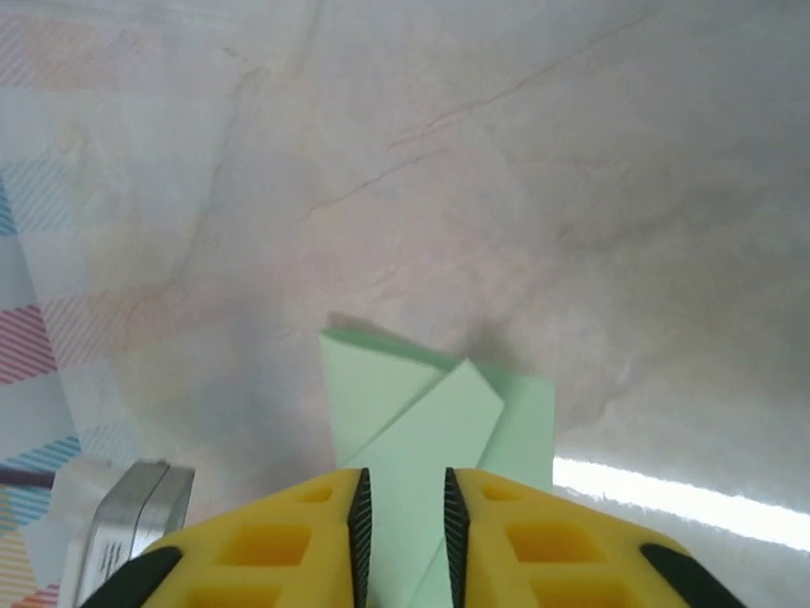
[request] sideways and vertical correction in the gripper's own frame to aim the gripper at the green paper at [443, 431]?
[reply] Move 0.5 in right and 1.4 in down.
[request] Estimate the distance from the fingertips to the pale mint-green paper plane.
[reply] The gap is 2.9 in.
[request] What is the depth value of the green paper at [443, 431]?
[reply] About 6.3 in from the camera.
